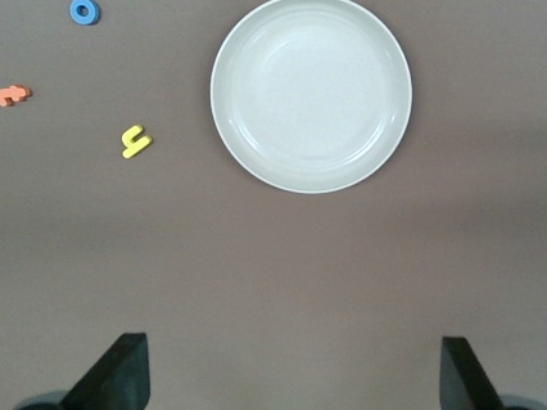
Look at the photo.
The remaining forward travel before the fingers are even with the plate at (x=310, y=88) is 14.1 inches.
